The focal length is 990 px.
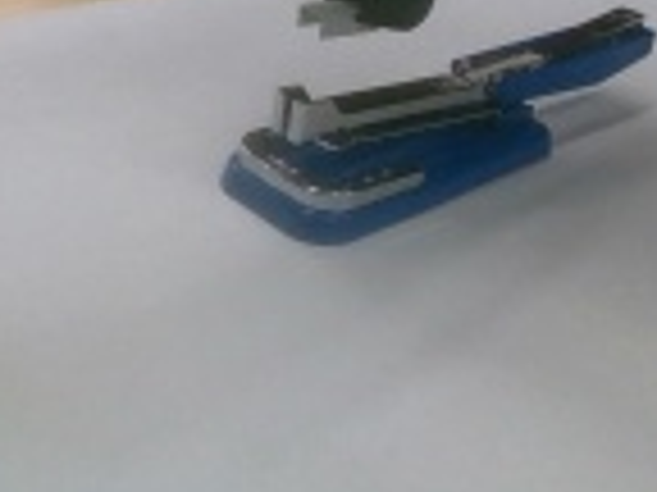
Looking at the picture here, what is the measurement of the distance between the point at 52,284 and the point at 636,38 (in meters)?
0.28

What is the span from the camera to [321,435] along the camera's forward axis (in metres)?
0.25

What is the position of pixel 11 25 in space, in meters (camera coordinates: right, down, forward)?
(-0.150, -0.104, 0.449)

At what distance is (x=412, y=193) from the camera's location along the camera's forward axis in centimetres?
34.4

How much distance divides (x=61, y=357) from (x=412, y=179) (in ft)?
0.46

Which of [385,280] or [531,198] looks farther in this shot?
[531,198]

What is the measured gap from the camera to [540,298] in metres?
0.32

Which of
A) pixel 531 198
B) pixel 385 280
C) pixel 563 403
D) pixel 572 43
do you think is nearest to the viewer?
pixel 563 403

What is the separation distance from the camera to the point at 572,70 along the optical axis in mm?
414

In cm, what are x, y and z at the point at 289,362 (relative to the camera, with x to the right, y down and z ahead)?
(-1.1, 3.1, 27.0)

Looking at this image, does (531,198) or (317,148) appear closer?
(317,148)

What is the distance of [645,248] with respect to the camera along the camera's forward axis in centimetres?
35.2

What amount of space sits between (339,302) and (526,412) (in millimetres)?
62

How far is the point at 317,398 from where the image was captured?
261mm

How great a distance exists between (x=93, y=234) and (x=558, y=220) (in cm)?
16.3

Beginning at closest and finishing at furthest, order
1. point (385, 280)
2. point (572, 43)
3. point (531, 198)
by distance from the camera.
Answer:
point (385, 280) < point (531, 198) < point (572, 43)

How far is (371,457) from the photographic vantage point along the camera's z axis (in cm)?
24.6

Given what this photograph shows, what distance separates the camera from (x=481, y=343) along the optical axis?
0.29m

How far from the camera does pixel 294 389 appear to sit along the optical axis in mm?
263

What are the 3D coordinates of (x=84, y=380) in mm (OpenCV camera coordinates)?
(-62, 34, 252)

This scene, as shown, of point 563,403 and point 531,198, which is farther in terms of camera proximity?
point 531,198

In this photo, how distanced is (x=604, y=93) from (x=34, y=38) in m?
0.27

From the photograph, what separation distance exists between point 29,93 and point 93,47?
5.8 centimetres
